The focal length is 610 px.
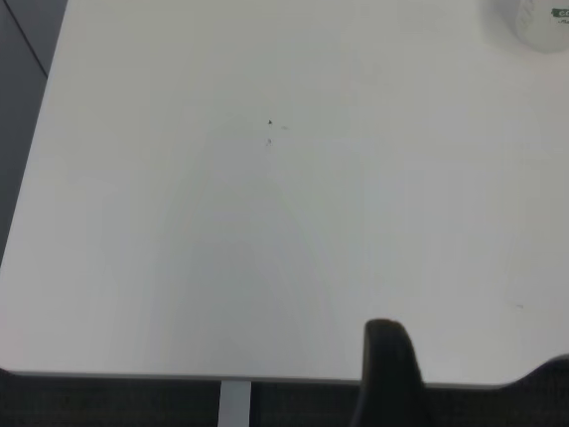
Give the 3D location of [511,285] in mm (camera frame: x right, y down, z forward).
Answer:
(180, 57, 483)

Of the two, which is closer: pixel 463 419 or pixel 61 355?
pixel 61 355

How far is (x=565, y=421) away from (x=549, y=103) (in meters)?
0.835

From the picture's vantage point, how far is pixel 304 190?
1.733ft

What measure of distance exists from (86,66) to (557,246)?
0.459 meters

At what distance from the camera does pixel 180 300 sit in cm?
48.6

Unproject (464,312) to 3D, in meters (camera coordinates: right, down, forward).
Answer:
(0.140, 0.077, 0.474)

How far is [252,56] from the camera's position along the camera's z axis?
1.964 feet

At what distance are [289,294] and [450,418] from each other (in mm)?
824

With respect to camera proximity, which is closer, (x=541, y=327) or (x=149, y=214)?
(x=541, y=327)

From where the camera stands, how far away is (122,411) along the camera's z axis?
1.207m

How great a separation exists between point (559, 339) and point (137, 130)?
1.300 ft

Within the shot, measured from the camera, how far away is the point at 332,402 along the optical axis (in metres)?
1.193

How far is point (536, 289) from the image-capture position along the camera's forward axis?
48.1cm

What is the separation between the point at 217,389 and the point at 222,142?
2.592ft

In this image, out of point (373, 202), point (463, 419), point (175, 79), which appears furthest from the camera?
point (463, 419)

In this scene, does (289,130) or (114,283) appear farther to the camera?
(289,130)

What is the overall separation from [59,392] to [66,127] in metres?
0.837

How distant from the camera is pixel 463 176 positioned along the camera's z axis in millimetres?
530

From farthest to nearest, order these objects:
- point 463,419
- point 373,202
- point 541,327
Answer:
point 463,419
point 373,202
point 541,327

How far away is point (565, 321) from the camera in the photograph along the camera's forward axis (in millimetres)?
469

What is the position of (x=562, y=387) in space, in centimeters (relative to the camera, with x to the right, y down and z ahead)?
(54.1, 34.0, 119.1)

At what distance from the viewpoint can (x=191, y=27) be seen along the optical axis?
618 millimetres
